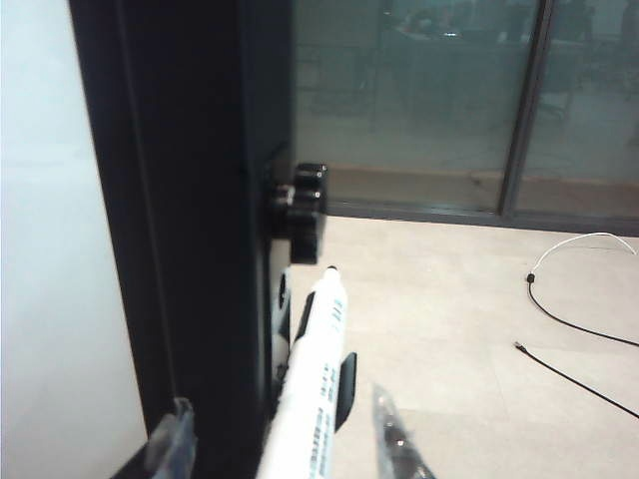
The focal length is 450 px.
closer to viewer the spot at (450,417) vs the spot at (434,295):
spot at (450,417)
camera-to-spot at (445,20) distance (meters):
1.79
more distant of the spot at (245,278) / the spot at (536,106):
spot at (536,106)
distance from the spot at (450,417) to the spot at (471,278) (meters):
0.72
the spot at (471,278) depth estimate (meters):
1.76
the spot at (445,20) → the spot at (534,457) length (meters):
1.55
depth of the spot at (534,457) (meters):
1.06
